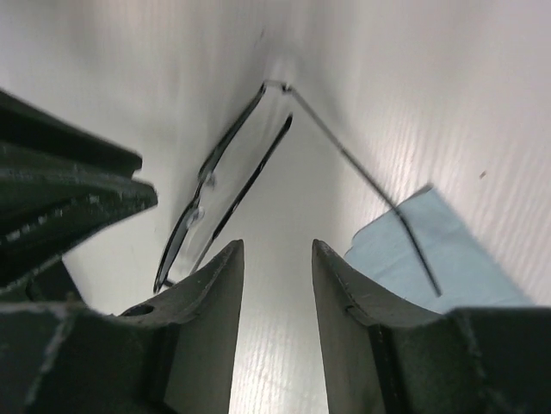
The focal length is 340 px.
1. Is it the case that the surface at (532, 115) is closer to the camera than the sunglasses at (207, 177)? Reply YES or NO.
YES
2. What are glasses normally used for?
They are worn over the eyes to help someone see or to protect the eyes.
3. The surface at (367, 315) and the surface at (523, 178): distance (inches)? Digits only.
6.5
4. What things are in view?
Glasses, a blue-grey cloth, a pale surface, black gripper fingers and a dark object on the left.
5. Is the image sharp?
No, it's rather soft and blurry.
